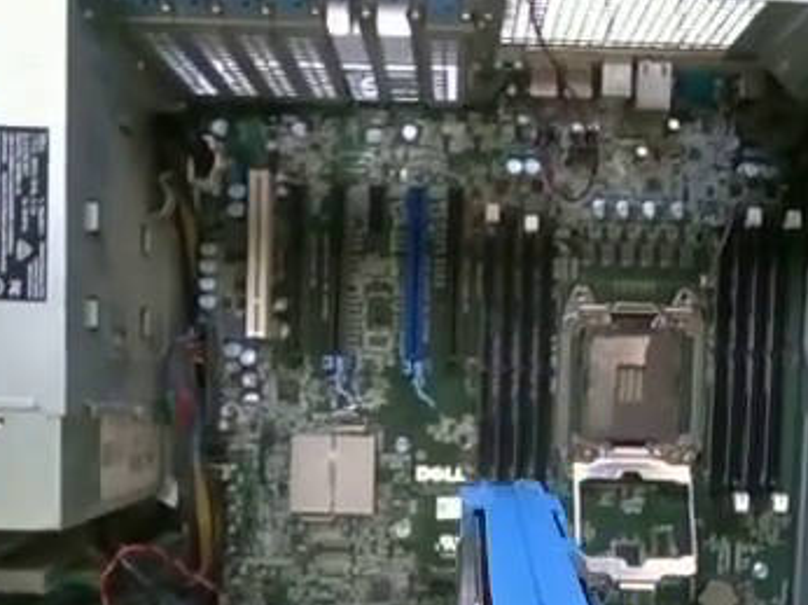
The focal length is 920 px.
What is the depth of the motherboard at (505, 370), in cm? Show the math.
True span ≈ 30.9 cm
Endpoints: (214, 369), (798, 373)
Apparent span = √((798 − 214)² + (373 − 369)²) = 584 px
Depth = focal length × true span / apparent span = 920 × 30.9 / 584 = 48.7 cm
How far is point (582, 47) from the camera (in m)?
0.440
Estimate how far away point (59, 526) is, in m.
0.343
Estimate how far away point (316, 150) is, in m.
0.478
